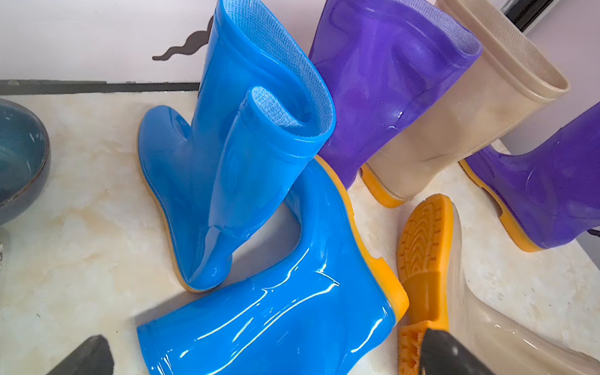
Find the distance between pixel column 236, row 327 and the camera. Answer in centimeters. Reply in plain English. In this image, the depth of pixel column 236, row 327 is roughly 34.5 centimetres.
For this image, determine the depth of pixel column 57, row 180. Answer in centimeters. Reply in plain English. In this image, the depth of pixel column 57, row 180 is roughly 37.3 centimetres.
Could you estimate how much farther pixel column 396, row 222 is from the camera than pixel column 130, row 278? Answer in centimeters. Reply in plain English. Relative to the camera, pixel column 396, row 222 is deeper than pixel column 130, row 278 by 18.7 centimetres.
Pixel column 92, row 37 is how far from the camera? Answer in centimeters. Reply in plain English. From the viewpoint of this photo, pixel column 92, row 37 is 43.0 centimetres away.
Which is the more distant of pixel column 6, row 91 and pixel column 256, row 346? Reply in plain English. Seen from the camera, of pixel column 6, row 91 and pixel column 256, row 346 the further one is pixel column 6, row 91.
